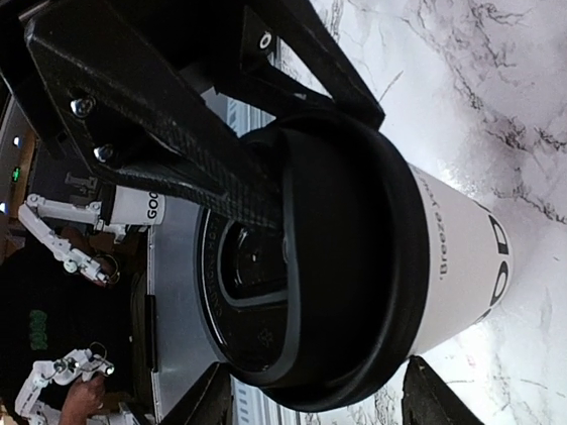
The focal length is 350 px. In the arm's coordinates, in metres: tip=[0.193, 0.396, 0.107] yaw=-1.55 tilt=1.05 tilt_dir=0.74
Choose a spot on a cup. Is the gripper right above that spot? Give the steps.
Cup: at (459, 266)
Spot straight below the gripper: (318, 379)
Offset right in the image ~ 0.036 m
Offset up in the image ~ 0.031 m
Image right, in the arm's axes = (cos(yaw), sin(yaw)) = (cos(-1.55), sin(-1.55)) = (0.021, -1.000)
Image up, in the arm's axes = (-sin(yaw), cos(yaw)) = (1.000, 0.021)
Move = offset right * image right + offset up * image up = 0.036 * (0.021, -1.000) + 0.031 * (1.000, 0.021) = (0.032, -0.035) m
Target = tip + move = (0.193, 0.396) + (0.032, -0.035) = (0.225, 0.361) m
Distance to move = sqrt(0.032**2 + (-0.035)**2) = 0.047 m
Lined up (within 0.02 m)? 0.047 >= 0.02, so no
